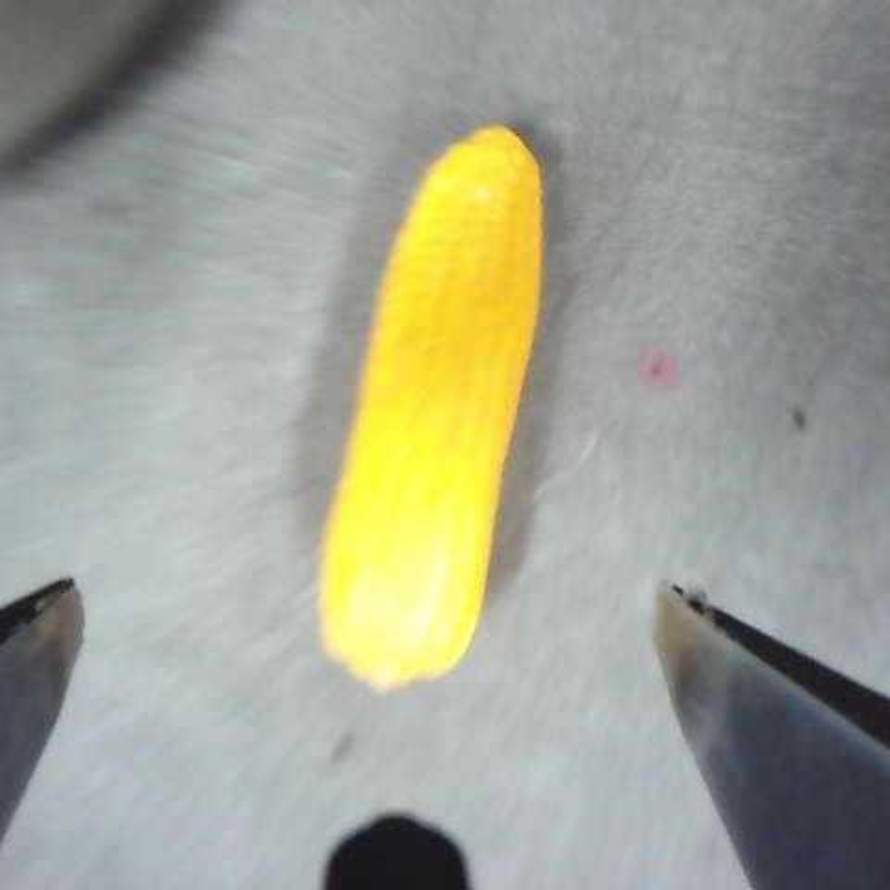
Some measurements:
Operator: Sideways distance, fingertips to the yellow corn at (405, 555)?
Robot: right by 0.5 cm
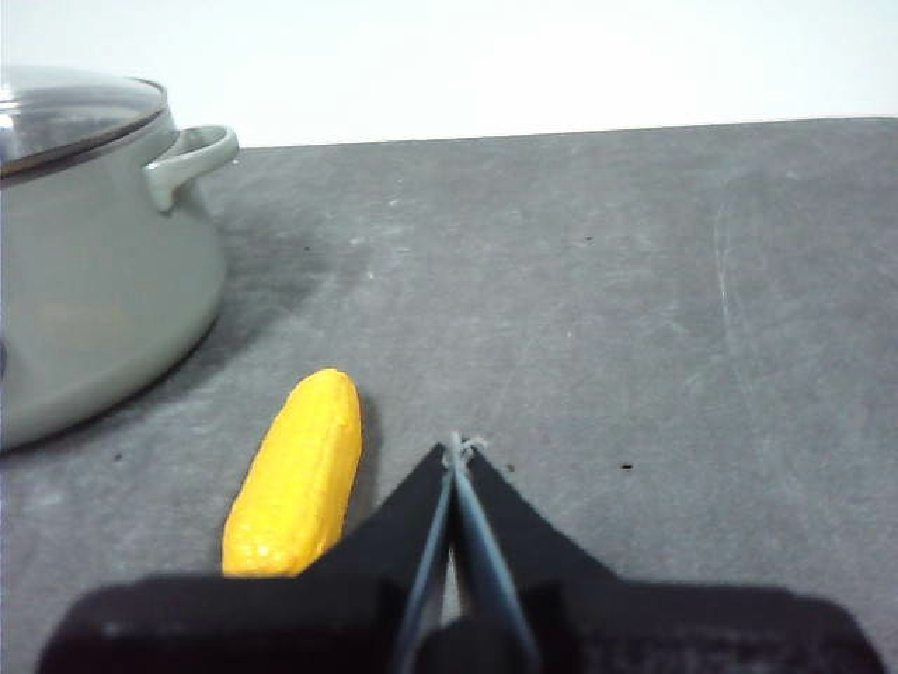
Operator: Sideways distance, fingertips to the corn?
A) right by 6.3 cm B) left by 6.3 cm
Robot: B
